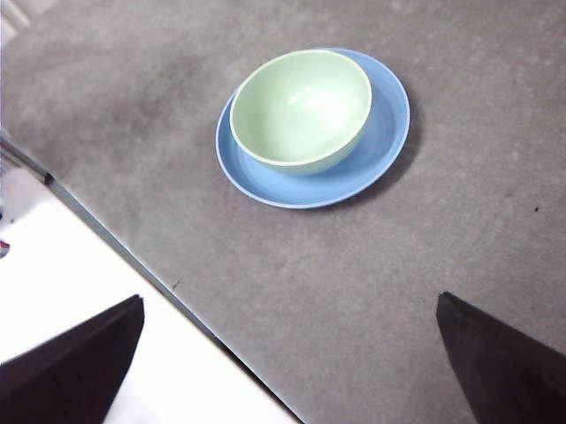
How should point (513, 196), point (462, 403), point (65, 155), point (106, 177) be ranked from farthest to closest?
point (65, 155), point (106, 177), point (513, 196), point (462, 403)

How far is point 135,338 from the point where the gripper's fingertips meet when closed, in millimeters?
47

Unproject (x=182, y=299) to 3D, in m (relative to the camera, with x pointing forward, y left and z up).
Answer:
(0.372, 0.100, -0.082)

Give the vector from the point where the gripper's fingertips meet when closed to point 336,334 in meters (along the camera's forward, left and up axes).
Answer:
(0.205, -0.037, -0.072)

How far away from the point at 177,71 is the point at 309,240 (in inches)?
11.90

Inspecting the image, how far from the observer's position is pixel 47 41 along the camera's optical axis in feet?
2.006

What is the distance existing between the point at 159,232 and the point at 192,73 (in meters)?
0.221

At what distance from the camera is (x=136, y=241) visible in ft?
1.352

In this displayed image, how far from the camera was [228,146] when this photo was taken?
0.419 m

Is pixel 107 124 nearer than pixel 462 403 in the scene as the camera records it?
No

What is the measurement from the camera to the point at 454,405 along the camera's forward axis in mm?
288

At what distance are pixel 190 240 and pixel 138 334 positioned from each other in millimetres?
284

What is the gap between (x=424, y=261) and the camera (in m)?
0.338

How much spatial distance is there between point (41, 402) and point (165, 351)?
0.291 m

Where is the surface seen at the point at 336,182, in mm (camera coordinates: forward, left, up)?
(386, -45, 28)

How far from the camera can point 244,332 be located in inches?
13.58

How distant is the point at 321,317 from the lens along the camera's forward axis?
1.103 ft

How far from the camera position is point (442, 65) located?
1.405ft

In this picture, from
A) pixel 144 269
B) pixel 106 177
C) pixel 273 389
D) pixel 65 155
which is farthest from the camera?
pixel 65 155

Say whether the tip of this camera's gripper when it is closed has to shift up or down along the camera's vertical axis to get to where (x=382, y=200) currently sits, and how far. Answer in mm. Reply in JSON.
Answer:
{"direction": "up", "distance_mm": 40}

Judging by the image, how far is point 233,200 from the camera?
16.13 inches

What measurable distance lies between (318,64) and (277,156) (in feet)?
0.332

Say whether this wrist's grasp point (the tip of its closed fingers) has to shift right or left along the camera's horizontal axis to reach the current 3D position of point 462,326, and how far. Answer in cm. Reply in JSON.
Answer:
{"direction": "right", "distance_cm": 4.4}

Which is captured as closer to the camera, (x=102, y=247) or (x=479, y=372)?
(x=479, y=372)

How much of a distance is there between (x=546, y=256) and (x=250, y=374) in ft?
0.850

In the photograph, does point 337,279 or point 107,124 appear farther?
point 107,124

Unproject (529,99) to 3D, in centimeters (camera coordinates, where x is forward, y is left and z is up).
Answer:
(38.6, -23.0, 10.8)
